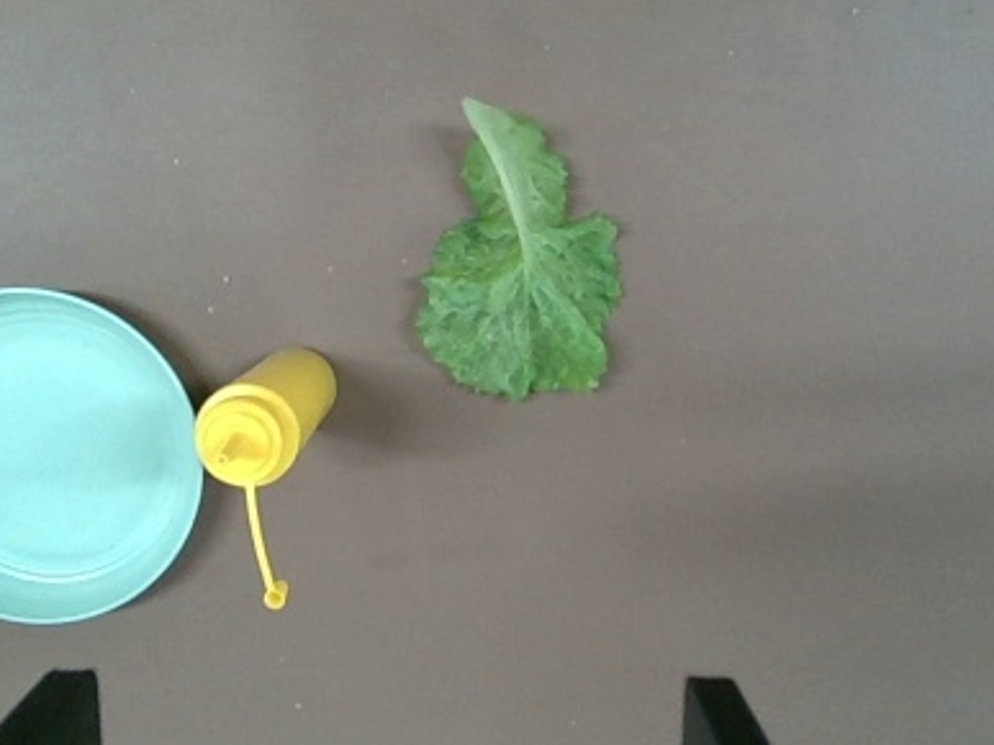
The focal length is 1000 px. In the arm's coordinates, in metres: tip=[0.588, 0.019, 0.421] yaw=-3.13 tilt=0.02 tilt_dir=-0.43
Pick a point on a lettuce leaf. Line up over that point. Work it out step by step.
Lettuce leaf: pixel (525, 281)
Where the gripper would land: (454, 364)
Error right in the picture: about 0.041 m
Error up in the picture: about 0.049 m
Picture right, in the arm's axes = (cos(yaw), sin(yaw)) = (cos(-3.13), sin(-3.13)) = (-1.000, -0.012)
Picture up, in the arm's axes = (-sin(yaw), cos(yaw)) = (0.012, -1.000)
Move = error right * picture right + error up * picture up = 0.041 * (-1.000, -0.012) + 0.049 * (0.012, -1.000) = (-0.040, -0.049) m
New position = tip + move = (0.588, 0.019) + (-0.040, -0.049) = (0.548, -0.030) m
Distance to move = sqrt((-0.040)^2 + (-0.049)^2) = 0.063 m
Lined up already (within 0.02 m)? 0.063 >= 0.02, so no
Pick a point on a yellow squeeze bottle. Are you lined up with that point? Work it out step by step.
Yellow squeeze bottle: pixel (258, 422)
Where the gripper would land: (454, 364)
Error right in the picture: about -0.082 m
Error up in the picture: about -0.005 m
Picture right, in the arm's axes = (cos(yaw), sin(yaw)) = (cos(-3.13), sin(-3.13)) = (-1.000, -0.012)
Picture up, in the arm's axes = (-sin(yaw), cos(yaw)) = (0.012, -1.000)
Move = error right * picture right + error up * picture up = -0.082 * (-1.000, -0.012) + (-0.005) * (0.012, -1.000) = (0.082, 0.006) m
New position = tip + move = (0.588, 0.019) + (0.082, 0.006) = (0.670, 0.025) m
Distance to move = sqrt(0.082^2 + 0.006^2) = 0.082 m
Lined up (within 0.02 m)? 0.082 >= 0.02, so no
